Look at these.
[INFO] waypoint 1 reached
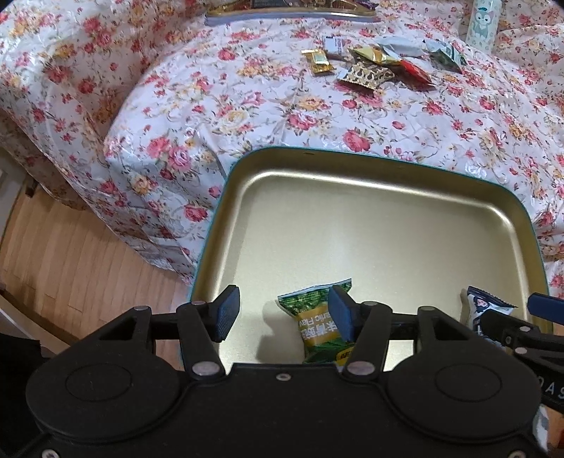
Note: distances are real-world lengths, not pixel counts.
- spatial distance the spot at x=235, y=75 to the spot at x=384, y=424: 34.4 cm
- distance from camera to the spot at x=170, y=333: 8.9 cm
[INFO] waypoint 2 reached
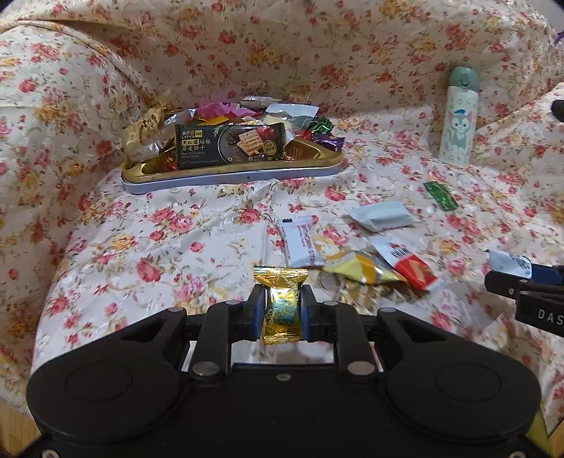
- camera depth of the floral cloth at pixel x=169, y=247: 24.4 cm
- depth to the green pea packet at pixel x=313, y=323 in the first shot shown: 16.6 cm
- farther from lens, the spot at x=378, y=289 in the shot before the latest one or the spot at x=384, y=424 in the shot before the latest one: The spot at x=378, y=289 in the shot before the latest one
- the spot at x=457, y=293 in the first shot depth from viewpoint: 19.5 cm
